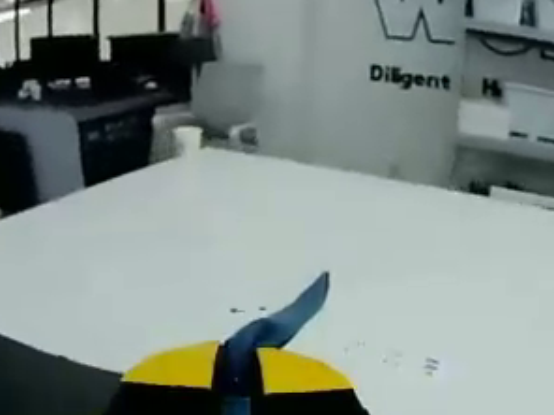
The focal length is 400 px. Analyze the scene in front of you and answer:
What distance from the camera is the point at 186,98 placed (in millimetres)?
2570

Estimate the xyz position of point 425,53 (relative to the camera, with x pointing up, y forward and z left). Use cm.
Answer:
(93.5, 223.8, -95.9)

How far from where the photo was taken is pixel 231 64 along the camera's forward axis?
2.295 m

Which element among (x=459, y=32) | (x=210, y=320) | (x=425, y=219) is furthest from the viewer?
(x=459, y=32)

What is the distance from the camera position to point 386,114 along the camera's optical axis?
2466mm

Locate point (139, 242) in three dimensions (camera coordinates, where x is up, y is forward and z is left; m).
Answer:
(-0.056, 0.584, 0.209)

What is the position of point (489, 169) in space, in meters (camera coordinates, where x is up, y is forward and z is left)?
(0.200, 2.181, -1.308)

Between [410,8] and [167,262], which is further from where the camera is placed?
[410,8]

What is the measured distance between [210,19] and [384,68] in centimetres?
119.1

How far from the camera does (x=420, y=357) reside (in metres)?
0.382

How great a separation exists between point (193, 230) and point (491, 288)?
46.7 cm

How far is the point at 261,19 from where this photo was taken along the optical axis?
7.698ft

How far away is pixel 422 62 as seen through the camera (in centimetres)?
226.4

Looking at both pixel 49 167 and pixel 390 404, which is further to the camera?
pixel 49 167

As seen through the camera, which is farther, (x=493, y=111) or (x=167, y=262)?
(x=493, y=111)

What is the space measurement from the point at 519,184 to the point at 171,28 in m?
3.263

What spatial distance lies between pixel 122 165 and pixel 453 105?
193.4 cm

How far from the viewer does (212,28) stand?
7.971ft

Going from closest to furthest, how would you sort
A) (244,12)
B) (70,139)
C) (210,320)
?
(210,320) → (70,139) → (244,12)

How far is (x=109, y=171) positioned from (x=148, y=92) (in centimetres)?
58.8

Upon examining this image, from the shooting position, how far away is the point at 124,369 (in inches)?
13.50

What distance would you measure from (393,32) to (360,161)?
887 millimetres

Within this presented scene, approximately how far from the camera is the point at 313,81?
255.0 centimetres
